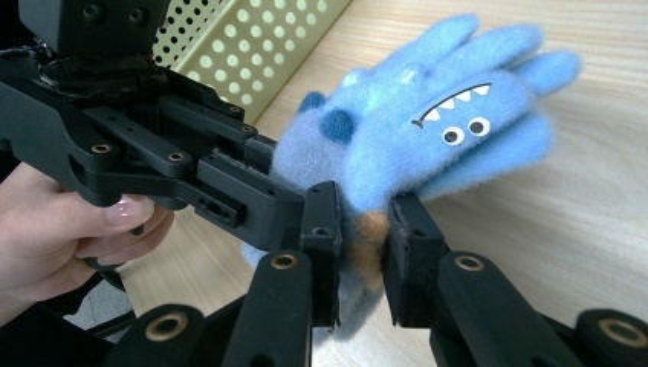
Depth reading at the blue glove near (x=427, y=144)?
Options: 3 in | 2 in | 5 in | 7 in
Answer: 3 in
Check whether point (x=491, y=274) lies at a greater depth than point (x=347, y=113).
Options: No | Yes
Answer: No
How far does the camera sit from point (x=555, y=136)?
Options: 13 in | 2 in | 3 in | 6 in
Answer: 6 in
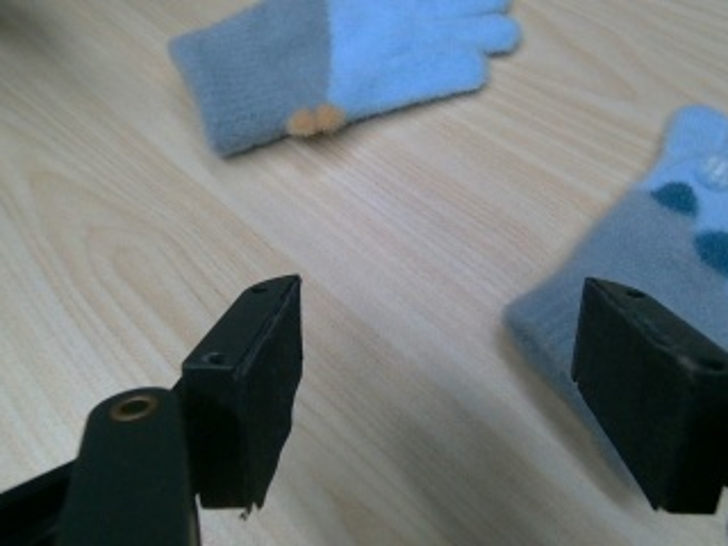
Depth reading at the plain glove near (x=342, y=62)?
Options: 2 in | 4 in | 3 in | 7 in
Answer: 7 in
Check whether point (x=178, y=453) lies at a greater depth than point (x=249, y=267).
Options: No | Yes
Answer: No
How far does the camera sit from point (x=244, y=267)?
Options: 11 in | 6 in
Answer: 6 in
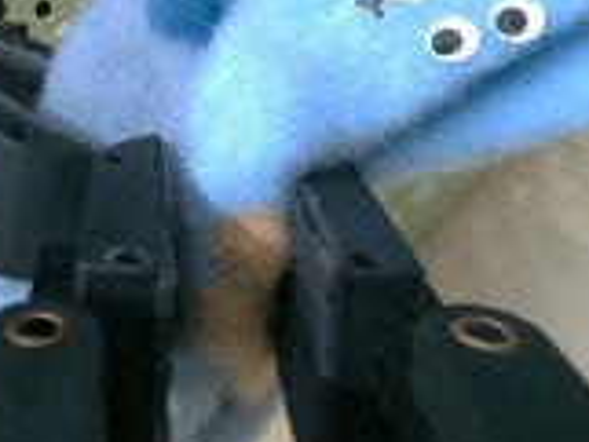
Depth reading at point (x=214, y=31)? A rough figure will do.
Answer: 4 in
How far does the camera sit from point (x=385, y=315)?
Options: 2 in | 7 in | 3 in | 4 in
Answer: 3 in
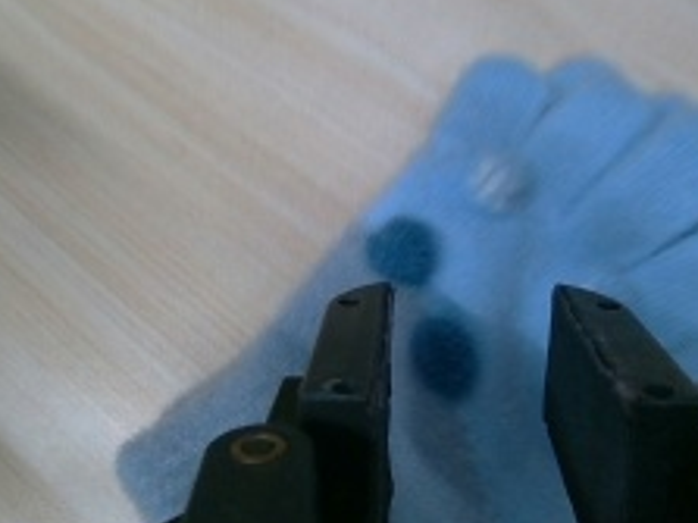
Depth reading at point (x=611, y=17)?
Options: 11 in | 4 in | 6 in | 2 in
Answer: 6 in
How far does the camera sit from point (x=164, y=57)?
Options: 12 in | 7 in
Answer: 7 in
